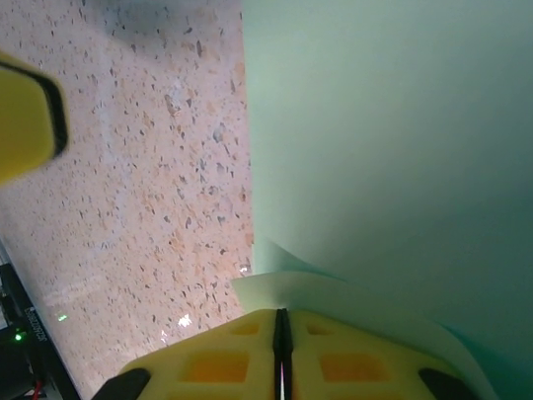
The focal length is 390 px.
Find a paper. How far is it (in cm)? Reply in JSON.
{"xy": [327, 296], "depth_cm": 8.3}
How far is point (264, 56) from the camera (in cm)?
8.2
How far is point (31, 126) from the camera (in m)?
0.065
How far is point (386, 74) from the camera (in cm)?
6.3
